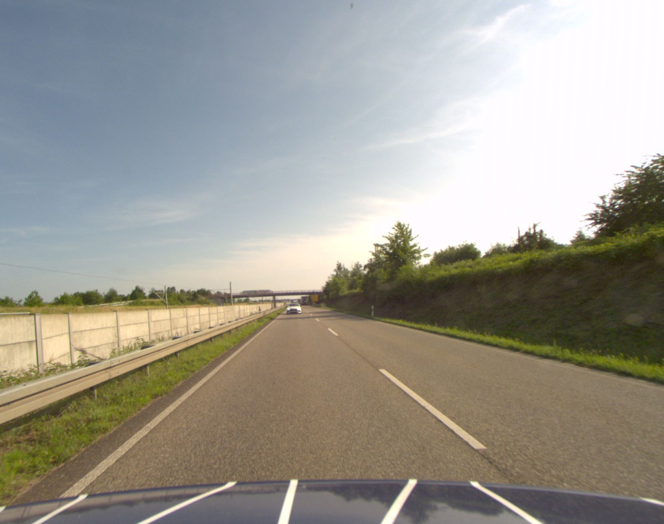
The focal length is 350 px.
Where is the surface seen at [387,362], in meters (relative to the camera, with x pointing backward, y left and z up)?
(-8.86, -1.36, -2.58)

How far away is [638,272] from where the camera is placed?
1297 centimetres

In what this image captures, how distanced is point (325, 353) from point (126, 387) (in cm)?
587

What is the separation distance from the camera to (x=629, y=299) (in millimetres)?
11862

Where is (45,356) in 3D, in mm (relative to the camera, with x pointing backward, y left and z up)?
(-12621, 11613, -3793)

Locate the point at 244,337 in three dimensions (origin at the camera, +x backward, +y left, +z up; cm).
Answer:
(-1549, 410, -350)

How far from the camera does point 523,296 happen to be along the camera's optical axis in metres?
17.2

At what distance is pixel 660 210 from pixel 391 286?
2132cm

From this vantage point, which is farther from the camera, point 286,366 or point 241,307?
point 241,307

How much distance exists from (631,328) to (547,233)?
48423 mm

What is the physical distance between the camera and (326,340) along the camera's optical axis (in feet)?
46.0

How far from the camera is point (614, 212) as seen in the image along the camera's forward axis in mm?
35051

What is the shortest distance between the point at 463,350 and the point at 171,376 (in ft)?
26.5

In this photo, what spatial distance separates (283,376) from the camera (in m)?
7.54

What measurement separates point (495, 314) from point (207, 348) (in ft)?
43.5

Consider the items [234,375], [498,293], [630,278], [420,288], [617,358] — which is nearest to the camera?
[234,375]

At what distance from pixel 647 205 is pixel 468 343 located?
3076 centimetres

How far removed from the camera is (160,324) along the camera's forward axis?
28.4m

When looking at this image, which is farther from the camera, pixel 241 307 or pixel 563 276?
pixel 241 307

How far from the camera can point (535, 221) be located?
57.5m

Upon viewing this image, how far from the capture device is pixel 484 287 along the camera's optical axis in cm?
2142

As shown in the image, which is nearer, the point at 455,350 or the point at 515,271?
the point at 455,350

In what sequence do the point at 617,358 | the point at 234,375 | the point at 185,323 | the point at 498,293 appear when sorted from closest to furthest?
the point at 234,375
the point at 617,358
the point at 498,293
the point at 185,323
